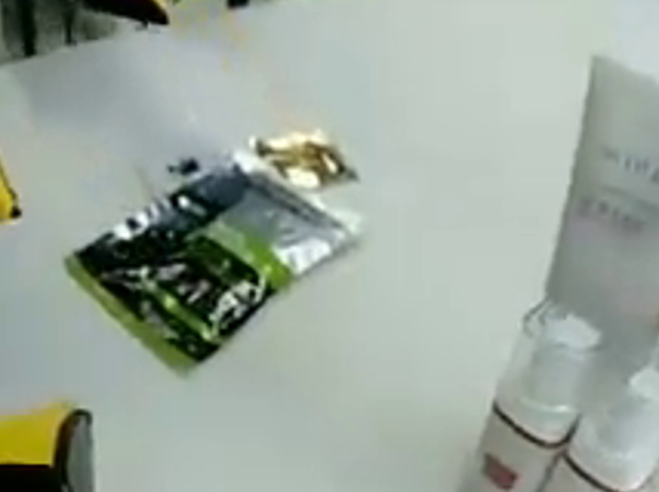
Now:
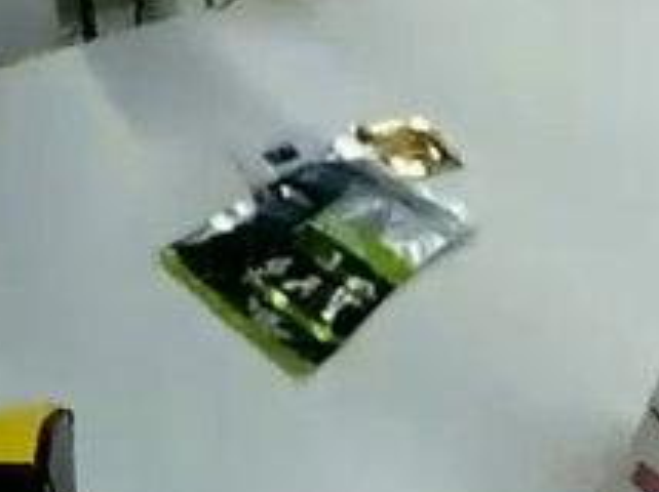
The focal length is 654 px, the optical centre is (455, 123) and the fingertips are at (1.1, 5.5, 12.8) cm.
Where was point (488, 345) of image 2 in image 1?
[364, 346]
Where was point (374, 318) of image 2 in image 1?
[256, 320]
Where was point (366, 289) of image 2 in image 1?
[251, 293]
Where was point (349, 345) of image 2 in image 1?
[231, 345]
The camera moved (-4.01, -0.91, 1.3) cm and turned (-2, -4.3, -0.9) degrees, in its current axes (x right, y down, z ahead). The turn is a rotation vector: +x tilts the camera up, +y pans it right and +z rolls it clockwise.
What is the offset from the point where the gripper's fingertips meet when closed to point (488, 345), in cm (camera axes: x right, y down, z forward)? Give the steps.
Match in image 1: (364, 346)
Lens distortion: too large to triangulate
Depth ~ 31.6 cm
Right of the camera ~ 1.7 cm
Down from the camera ~ 11.2 cm
Offset = (right, down, depth) - fingertips = (1.7, 11.2, 31.6) - (1.1, 5.5, 12.8) = (0.6, 5.7, 18.8) cm
Would closing now pinch that exact spot? no
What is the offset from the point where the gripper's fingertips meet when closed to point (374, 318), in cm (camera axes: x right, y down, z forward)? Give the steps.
Match in image 1: (256, 320)
Lens distortion: too large to triangulate
Depth ~ 32.2 cm
Right of the camera ~ -4.1 cm
Down from the camera ~ 9.9 cm
Offset = (right, down, depth) - fingertips = (-4.1, 9.9, 32.2) - (1.1, 5.5, 12.8) = (-5.2, 4.4, 19.4) cm
Would closing now pinch that exact spot? no
